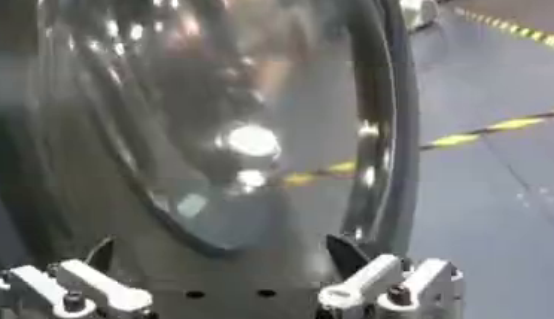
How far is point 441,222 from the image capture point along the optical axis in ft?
4.105

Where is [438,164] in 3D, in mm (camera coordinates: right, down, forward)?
(487, 13, 1606)

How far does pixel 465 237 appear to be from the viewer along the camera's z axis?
1153mm

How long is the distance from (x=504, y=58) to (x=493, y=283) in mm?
1865

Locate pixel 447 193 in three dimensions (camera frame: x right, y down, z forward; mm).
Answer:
(444, 87, 1394)

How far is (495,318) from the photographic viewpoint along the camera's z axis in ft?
2.928

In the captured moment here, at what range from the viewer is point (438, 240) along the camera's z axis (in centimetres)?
117.2

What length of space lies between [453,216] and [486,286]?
11.81 inches

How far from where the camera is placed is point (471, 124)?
185.2 centimetres

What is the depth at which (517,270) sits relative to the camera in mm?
998

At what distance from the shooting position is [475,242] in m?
1.130

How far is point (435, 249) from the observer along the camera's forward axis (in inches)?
44.93
